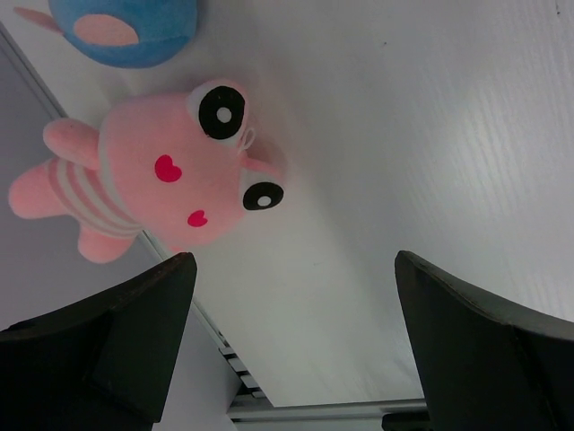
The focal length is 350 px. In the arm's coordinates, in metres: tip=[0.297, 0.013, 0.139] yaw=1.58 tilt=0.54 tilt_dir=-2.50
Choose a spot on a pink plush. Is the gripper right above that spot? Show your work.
Pink plush: at (166, 168)
Going straight down, the gripper lands at: (351, 174)
Error right in the picture: about -0.092 m
Error up in the picture: about 0.020 m
Picture right, in the arm's axes = (cos(yaw), sin(yaw)) = (cos(1.58), sin(1.58)) = (-0.009, 1.000)
Picture up, in the arm's axes = (-sin(yaw), cos(yaw)) = (-1.000, -0.009)
Move = error right * picture right + error up * picture up = -0.092 * (-0.009, 1.000) + 0.020 * (-1.000, -0.009) = (-0.019, -0.092) m
New position = tip + move = (0.297, 0.013) + (-0.019, -0.092) = (0.278, -0.079) m
Distance to move = sqrt((-0.019)^2 + (-0.092)^2) = 0.094 m
Lined up (within 0.02 m)? 0.094 >= 0.02, so no
